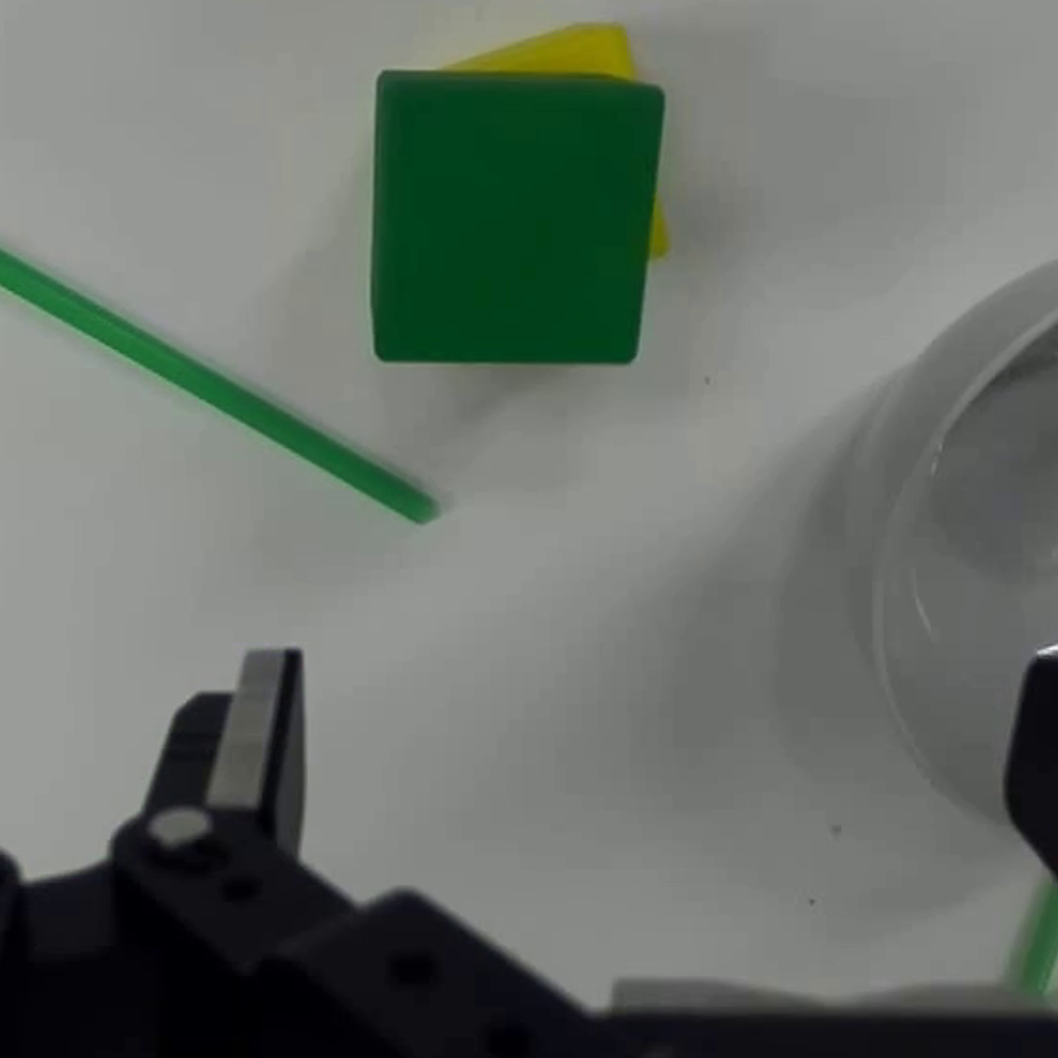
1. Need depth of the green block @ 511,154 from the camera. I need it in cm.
24.3 centimeters.
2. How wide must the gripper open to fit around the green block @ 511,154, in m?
0.052 meters.
